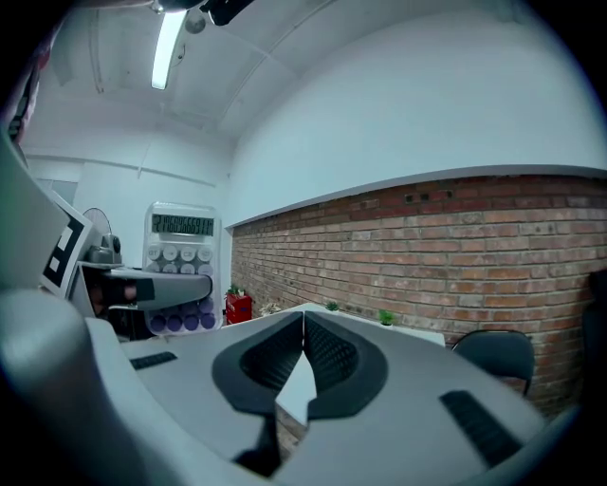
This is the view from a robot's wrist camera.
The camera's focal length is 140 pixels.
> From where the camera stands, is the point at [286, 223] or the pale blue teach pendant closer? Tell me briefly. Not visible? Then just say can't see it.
can't see it
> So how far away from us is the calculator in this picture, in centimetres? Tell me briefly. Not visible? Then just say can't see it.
The calculator is at a depth of 13 centimetres.
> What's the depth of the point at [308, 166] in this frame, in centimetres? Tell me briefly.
Seen from the camera, the point at [308, 166] lies at a depth of 87 centimetres.
